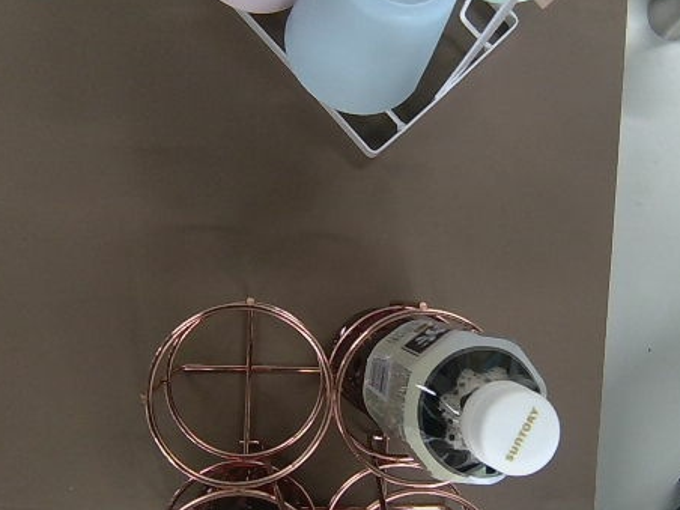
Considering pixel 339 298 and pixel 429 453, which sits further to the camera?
pixel 339 298

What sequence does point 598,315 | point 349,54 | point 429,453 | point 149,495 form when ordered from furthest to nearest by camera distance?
point 598,315
point 149,495
point 349,54
point 429,453

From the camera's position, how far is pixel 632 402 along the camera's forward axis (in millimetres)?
549

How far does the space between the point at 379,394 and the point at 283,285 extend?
13.7 cm

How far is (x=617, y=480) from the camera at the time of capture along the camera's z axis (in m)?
0.540

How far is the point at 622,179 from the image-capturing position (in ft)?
1.844

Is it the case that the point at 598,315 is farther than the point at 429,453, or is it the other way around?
the point at 598,315

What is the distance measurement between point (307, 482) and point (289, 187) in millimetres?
187

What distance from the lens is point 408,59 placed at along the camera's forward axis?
32.8 centimetres

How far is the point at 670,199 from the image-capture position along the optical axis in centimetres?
56.8

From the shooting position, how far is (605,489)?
0.537 metres

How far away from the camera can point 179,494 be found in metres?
0.427

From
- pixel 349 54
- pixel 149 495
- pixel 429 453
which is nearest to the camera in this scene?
pixel 429 453

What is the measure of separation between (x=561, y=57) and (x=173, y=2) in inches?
9.96

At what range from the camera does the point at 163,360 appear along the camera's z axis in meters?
0.435

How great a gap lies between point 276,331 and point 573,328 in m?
0.196

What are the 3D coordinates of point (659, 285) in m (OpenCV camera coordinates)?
(0.261, 0.024, 0.562)

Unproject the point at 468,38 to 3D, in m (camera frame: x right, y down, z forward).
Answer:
(0.084, -0.141, 0.460)

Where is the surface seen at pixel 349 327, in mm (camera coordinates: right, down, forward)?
(6, 46, 442)

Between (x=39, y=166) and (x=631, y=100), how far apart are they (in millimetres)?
445

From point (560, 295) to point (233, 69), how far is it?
25.6 centimetres

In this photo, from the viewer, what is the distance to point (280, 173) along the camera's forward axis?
0.447 metres

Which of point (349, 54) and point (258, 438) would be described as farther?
point (258, 438)
